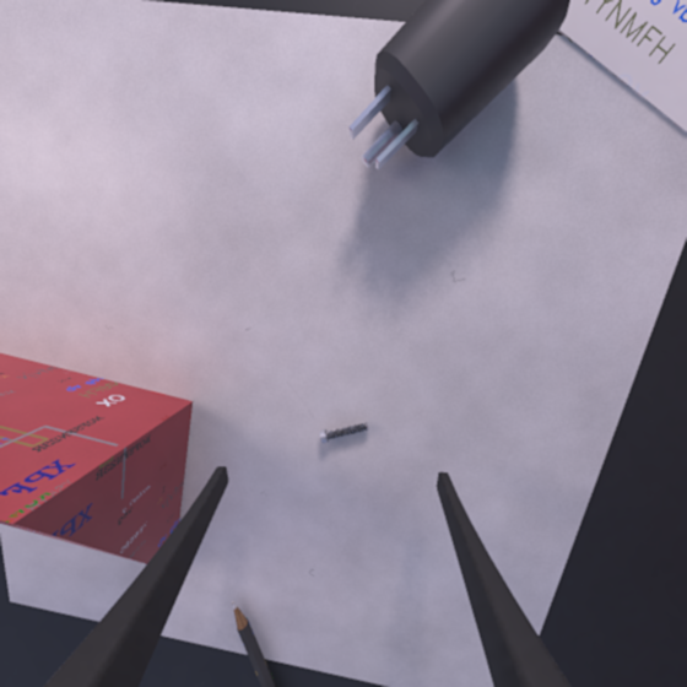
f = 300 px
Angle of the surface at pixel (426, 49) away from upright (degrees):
88
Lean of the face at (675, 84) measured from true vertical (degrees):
90
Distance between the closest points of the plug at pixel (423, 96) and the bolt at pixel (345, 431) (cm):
10.1
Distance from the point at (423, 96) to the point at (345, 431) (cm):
12.3
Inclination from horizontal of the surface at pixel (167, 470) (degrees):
90
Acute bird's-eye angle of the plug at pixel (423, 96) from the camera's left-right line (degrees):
43
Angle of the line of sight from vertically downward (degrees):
13
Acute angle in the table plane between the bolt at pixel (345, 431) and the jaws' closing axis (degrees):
17
